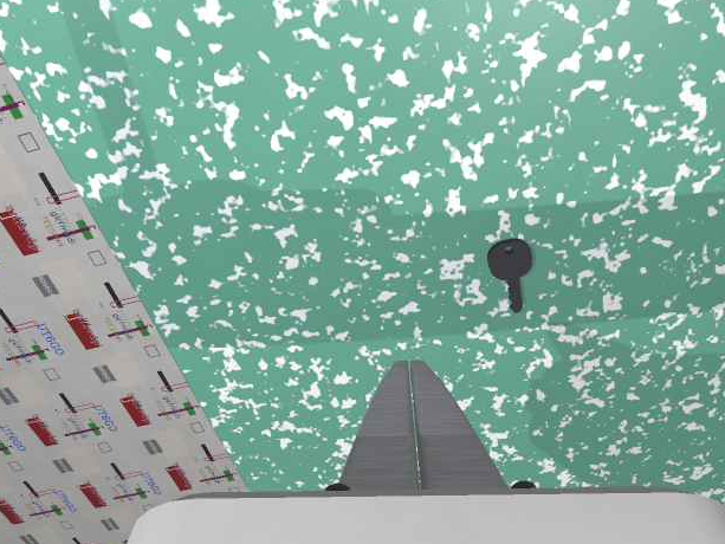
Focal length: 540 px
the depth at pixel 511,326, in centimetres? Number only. 26.4
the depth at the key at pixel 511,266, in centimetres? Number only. 24.3
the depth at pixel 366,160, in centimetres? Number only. 22.0
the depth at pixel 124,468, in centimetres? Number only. 124.5
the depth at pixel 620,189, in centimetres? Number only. 22.7
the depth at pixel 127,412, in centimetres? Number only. 115.6
